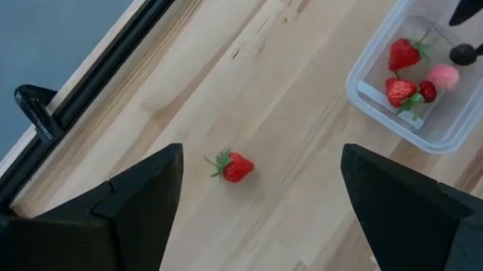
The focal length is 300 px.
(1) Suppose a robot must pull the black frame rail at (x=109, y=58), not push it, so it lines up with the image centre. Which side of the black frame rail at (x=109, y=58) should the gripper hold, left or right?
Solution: right
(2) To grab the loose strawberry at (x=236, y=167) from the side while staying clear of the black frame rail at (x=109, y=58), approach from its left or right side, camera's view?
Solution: right
